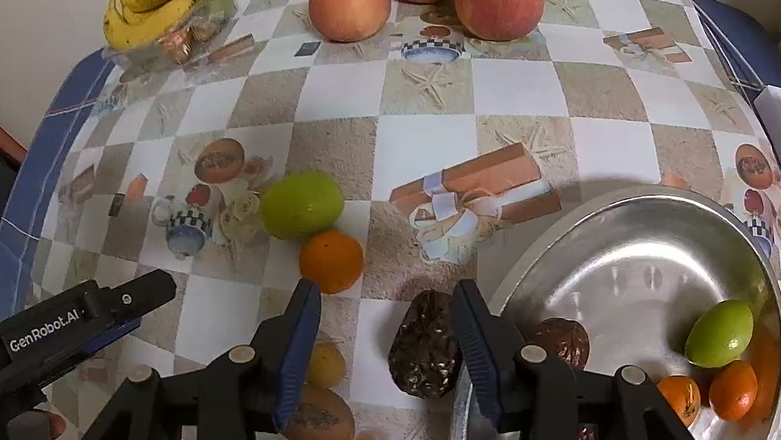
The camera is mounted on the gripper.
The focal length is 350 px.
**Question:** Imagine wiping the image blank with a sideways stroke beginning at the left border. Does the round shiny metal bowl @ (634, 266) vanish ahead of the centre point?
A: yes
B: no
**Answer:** B

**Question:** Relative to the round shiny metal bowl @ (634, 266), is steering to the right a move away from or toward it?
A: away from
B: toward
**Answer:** B

